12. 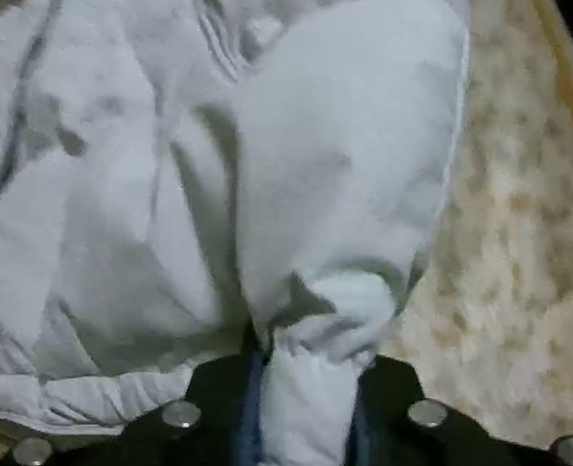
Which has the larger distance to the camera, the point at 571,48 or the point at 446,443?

the point at 571,48

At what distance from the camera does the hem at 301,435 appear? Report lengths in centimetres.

9.0 cm

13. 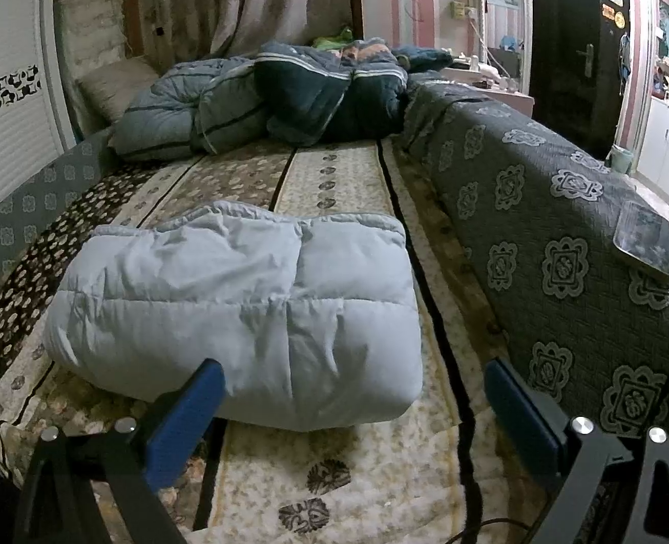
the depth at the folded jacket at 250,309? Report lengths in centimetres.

30.9 cm

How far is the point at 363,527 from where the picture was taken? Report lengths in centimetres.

23.3 cm

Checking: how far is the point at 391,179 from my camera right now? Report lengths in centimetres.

78.4 cm

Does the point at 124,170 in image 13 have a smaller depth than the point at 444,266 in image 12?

no

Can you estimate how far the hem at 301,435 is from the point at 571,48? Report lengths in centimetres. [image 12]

18.7 cm

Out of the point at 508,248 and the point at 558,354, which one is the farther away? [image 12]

the point at 508,248

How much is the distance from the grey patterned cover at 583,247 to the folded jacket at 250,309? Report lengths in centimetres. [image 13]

35.8 cm

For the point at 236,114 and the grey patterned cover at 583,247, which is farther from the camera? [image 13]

the point at 236,114

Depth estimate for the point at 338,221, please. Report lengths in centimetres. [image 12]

10.7 cm

